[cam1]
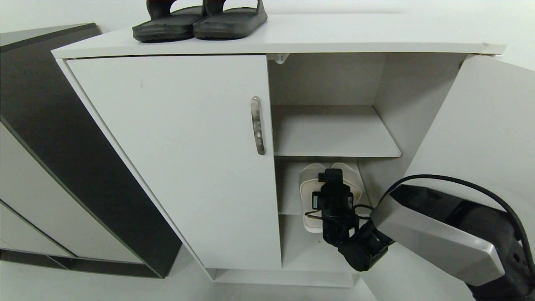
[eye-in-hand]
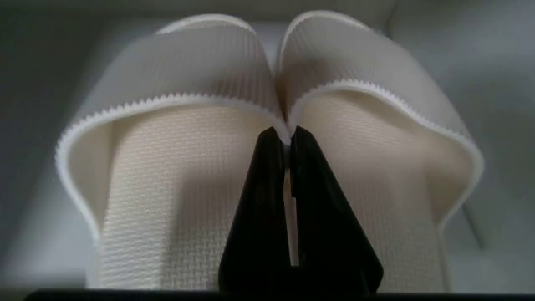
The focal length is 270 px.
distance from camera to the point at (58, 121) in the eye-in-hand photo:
20.7 centimeters
